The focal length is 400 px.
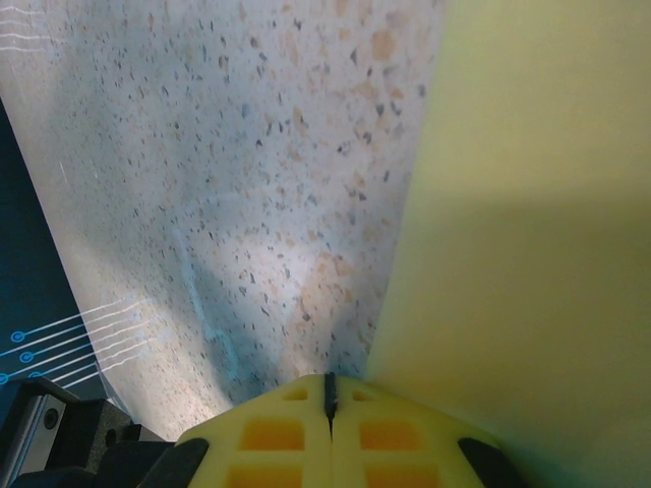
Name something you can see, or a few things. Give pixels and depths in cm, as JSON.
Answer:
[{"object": "paper", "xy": [529, 203], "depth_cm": 4.9}]

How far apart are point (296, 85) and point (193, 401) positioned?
0.634 ft

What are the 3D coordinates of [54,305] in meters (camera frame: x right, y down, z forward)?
(-0.449, 0.095, 0.649)

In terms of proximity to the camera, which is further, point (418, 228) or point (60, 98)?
point (60, 98)

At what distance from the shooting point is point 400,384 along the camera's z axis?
3.08 inches

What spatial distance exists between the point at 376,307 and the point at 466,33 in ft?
0.156

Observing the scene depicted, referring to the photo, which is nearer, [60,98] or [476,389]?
[476,389]

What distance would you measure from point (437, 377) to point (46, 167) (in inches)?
18.39

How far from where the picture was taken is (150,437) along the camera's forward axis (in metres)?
0.154

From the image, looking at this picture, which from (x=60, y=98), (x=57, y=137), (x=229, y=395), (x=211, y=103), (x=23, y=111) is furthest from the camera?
(x=23, y=111)

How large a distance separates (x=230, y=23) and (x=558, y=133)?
71 millimetres

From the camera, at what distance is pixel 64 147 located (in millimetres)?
288

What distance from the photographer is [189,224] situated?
13.9 centimetres

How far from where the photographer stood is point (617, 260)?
0.043 meters

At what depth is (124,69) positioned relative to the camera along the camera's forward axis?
5.65 inches

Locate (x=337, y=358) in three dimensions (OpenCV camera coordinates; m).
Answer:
(0.002, 0.026, 0.093)

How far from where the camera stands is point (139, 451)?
0.106 m

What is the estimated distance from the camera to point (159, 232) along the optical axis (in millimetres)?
170
